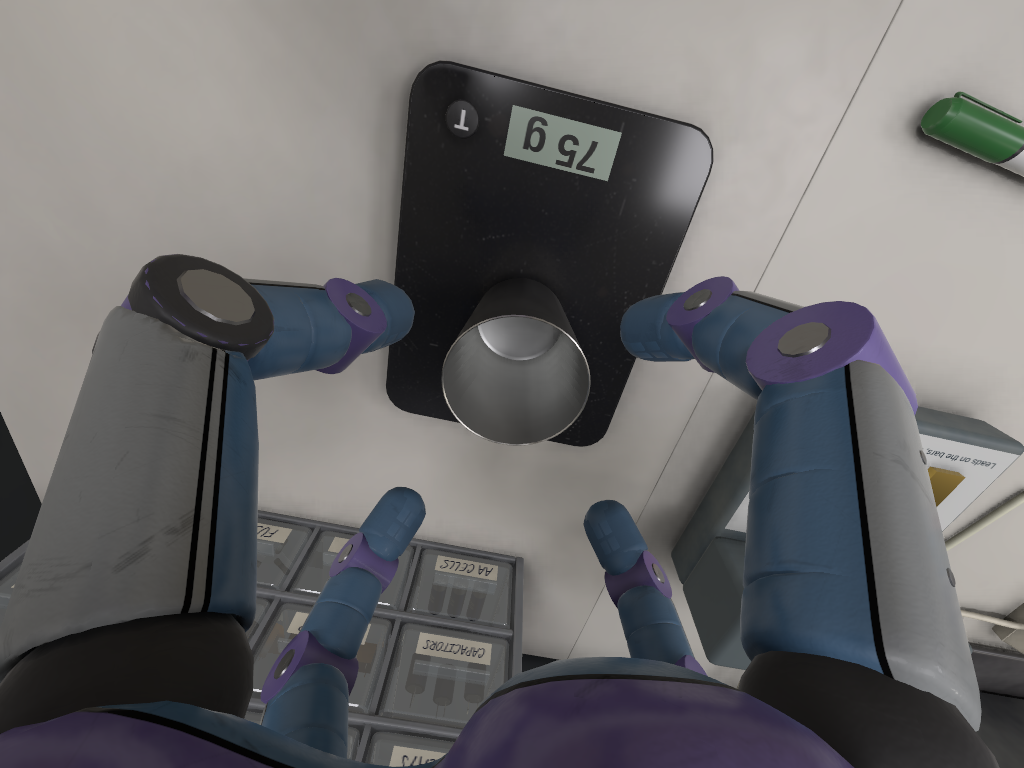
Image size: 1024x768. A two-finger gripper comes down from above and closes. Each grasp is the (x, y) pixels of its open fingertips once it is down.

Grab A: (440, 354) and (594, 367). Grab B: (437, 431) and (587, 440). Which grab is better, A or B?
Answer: A

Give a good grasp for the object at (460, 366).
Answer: [[434, 352], [600, 363]]

